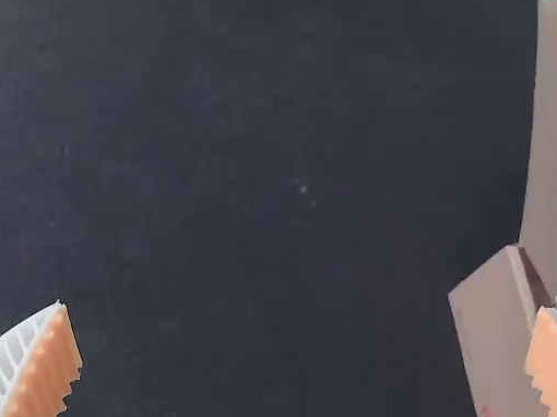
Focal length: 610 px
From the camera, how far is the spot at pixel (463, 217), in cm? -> 37.1
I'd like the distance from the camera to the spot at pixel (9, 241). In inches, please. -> 13.3
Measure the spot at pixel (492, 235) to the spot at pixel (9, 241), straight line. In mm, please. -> 306
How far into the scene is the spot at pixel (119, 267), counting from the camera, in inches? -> 13.3
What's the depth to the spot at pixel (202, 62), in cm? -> 40.2
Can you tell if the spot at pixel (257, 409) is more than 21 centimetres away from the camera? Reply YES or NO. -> YES
